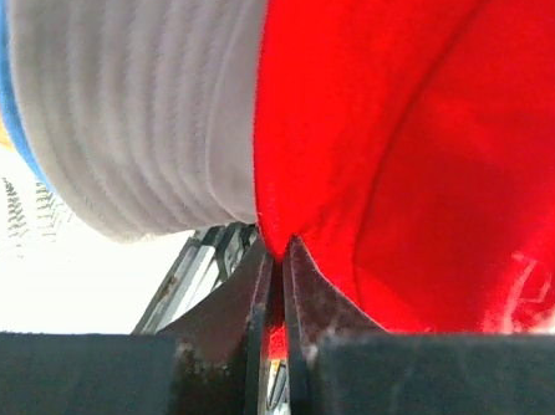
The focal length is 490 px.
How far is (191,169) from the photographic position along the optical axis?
0.14 m

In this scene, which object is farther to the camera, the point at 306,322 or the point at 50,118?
the point at 50,118

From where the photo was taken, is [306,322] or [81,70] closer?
[306,322]

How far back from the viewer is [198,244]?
0.46m

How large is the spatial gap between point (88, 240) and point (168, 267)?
4.34 inches

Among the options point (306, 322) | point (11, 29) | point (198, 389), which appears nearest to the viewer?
point (198, 389)

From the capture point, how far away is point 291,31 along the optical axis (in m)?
0.12

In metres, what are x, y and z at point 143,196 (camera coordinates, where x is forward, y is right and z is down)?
(0.153, -0.042, -0.003)

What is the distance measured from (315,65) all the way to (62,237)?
19.5cm

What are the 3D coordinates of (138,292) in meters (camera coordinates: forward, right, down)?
(0.354, -0.100, 0.061)

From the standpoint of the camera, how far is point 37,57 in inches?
4.72

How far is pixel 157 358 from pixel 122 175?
0.12 meters

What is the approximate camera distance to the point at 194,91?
0.13 m

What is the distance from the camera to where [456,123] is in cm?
16.2

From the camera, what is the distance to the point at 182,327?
0.08 meters

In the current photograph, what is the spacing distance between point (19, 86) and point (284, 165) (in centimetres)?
7.2

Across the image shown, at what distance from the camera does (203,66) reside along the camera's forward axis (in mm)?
125

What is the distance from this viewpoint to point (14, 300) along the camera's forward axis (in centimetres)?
24.1

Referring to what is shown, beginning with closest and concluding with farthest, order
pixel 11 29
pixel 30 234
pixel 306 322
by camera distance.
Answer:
1. pixel 306 322
2. pixel 11 29
3. pixel 30 234

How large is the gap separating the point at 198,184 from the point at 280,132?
32mm

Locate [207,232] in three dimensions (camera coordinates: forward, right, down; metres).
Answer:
(0.478, -0.069, 0.025)

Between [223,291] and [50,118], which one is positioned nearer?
[223,291]

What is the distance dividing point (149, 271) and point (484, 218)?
0.855 feet
